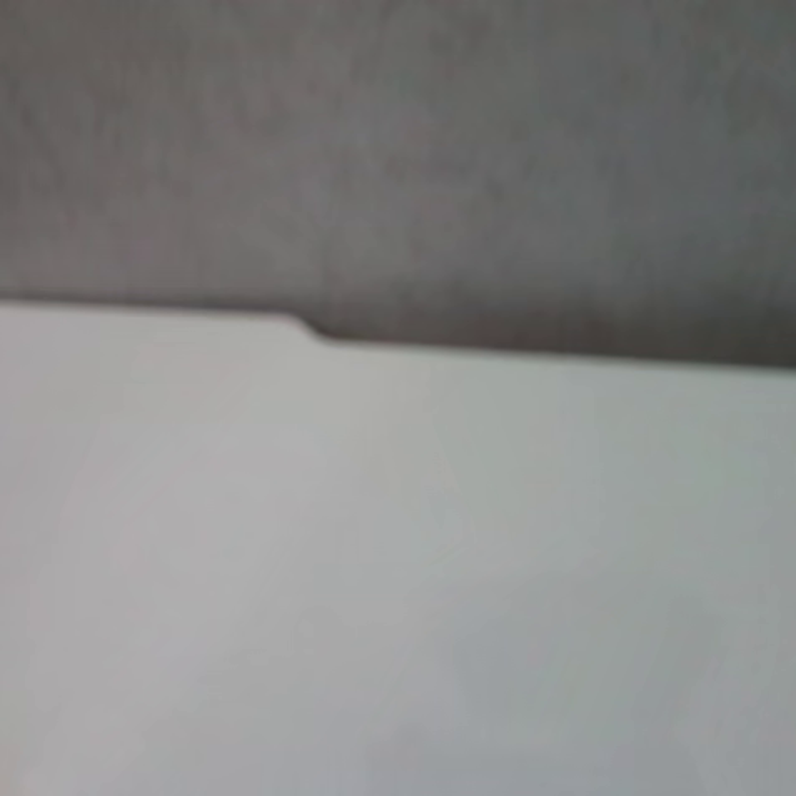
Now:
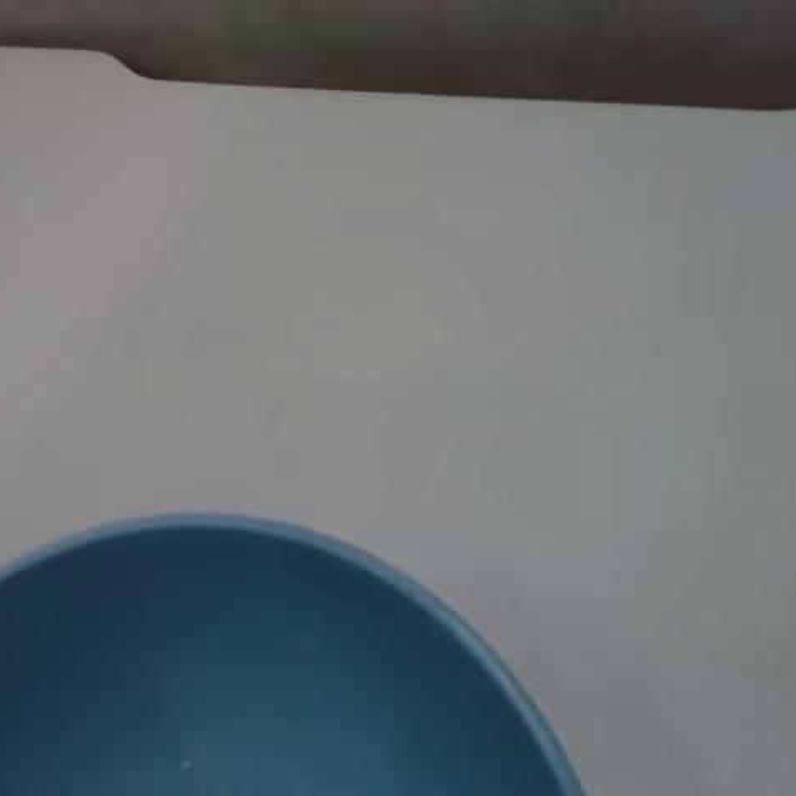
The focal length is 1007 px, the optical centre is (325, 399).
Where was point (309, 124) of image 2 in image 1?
[475, 387]
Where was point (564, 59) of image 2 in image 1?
[712, 325]
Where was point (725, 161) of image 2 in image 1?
out of view
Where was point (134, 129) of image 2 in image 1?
[320, 391]
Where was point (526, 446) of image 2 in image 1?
[693, 707]
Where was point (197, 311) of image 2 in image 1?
[377, 561]
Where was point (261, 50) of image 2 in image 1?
[430, 319]
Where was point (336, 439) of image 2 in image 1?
[508, 692]
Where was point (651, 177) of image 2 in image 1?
out of view
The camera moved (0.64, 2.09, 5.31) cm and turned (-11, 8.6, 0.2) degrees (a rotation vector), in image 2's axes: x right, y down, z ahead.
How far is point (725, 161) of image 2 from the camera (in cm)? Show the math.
Match in image 1: out of view, so can't triangulate
Estimated depth: about 42.5 cm
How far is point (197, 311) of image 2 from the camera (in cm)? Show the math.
Match in image 1: (377, 561)
Lens distortion: small
Corrected for the turn = (377, 561) rotated by (11, -8.6, -0.2) degrees = (226, 366)
Disparity in y = 366 - 311 = 55 px
Pixels from centre = 366 - 399 = -33 px
Depth = (focal length * move down - pixels from centre * move ahead) / disparity = (1007 * 2.09 - (-33) * 5.31) / 55 = (2104.63 - (-175.23)) / 55 = 2279.86 / 55 = 41.5 cm
